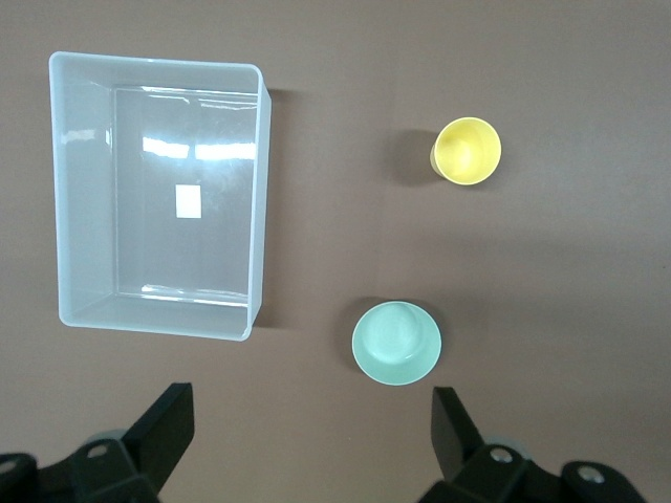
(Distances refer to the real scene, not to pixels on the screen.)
What is the Euclidean distance between point (325,320) and point (602,341)? -> Approx. 40 cm.
What is the Euclidean distance between point (506,222) and point (342,78)? -> Approx. 30 cm.
What is the Euclidean distance between point (468,442) and point (175,65)? -> Approx. 48 cm.
Range to point (468,442)? -> Approx. 11 cm.
